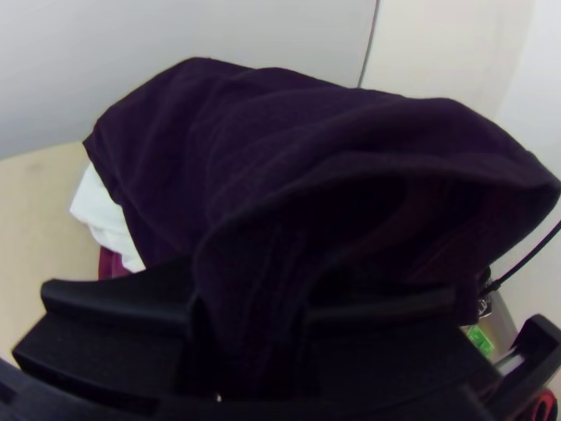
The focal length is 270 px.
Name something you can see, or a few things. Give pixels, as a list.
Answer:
- black cloth [311,132]

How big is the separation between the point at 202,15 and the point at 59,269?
404 millimetres

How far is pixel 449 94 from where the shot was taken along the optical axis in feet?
2.269

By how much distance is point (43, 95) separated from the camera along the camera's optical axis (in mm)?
291

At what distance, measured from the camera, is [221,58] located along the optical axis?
1.311ft

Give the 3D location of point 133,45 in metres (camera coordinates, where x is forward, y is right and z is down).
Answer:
(0.316, -0.228, -0.257)

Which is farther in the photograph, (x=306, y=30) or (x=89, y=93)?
(x=306, y=30)

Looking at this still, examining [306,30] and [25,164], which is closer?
[25,164]

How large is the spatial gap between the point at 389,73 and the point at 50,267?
71.9cm

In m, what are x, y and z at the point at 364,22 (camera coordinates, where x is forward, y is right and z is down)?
(0.430, 0.186, -0.375)

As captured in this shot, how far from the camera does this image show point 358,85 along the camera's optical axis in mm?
554

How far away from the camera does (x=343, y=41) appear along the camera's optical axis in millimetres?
453

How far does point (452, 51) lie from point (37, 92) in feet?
3.281

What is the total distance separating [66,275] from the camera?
0.587 ft

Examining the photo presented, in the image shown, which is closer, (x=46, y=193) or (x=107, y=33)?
(x=46, y=193)

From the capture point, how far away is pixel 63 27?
23.1 cm

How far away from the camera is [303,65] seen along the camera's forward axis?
0.469 m

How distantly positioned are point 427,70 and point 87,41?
0.787 m
